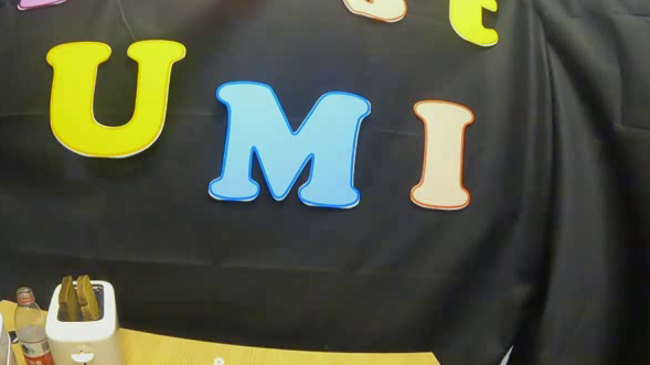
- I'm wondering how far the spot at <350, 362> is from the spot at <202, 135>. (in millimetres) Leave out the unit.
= 651
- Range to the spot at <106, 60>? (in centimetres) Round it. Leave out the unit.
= 64
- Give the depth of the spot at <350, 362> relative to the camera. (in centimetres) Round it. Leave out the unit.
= 69
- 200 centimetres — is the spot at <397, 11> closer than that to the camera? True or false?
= true
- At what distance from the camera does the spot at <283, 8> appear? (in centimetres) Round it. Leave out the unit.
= 74
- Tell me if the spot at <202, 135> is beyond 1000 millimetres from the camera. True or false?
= false
